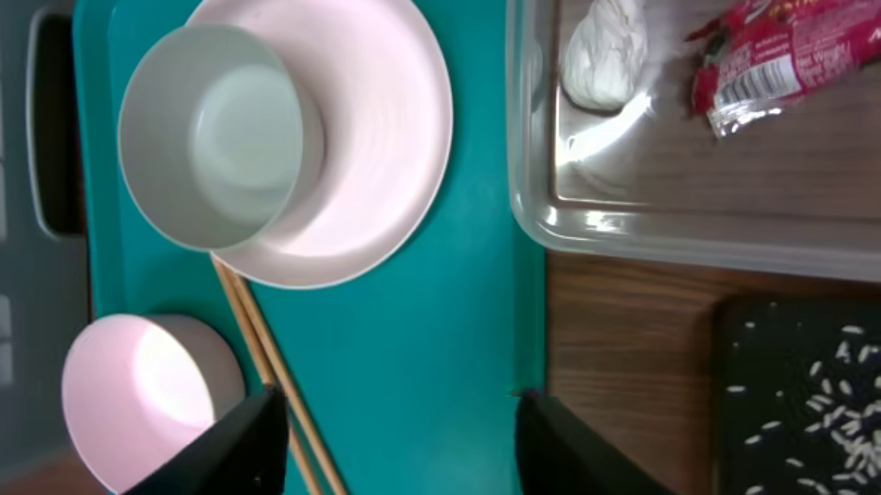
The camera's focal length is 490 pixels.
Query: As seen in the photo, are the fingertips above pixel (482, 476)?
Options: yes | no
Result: yes
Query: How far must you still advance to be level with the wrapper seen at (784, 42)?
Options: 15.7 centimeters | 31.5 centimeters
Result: 15.7 centimeters
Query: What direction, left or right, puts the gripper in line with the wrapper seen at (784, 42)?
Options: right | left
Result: right
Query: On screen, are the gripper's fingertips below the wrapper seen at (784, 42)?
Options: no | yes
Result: yes
